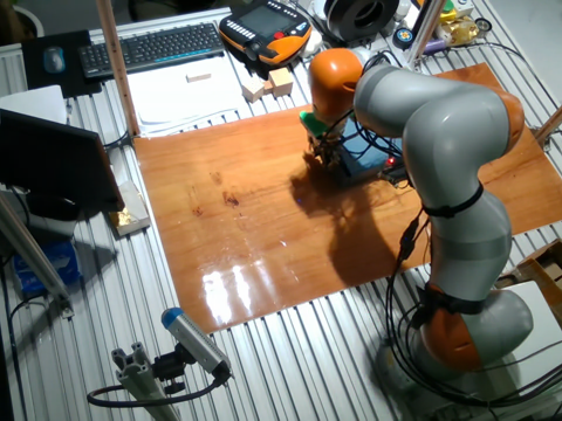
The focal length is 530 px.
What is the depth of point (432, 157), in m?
0.84
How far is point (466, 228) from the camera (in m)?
0.90
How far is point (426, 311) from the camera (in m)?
0.98
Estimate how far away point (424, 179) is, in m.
0.87
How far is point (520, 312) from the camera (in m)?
0.99
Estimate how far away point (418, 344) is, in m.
1.00
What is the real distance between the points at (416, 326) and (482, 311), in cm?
13.1
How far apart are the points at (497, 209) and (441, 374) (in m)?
0.32
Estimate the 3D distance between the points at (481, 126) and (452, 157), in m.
0.07
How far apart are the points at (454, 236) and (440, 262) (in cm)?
6.7
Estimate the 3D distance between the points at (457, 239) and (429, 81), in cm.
29.5
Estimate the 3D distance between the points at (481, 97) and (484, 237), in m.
0.23
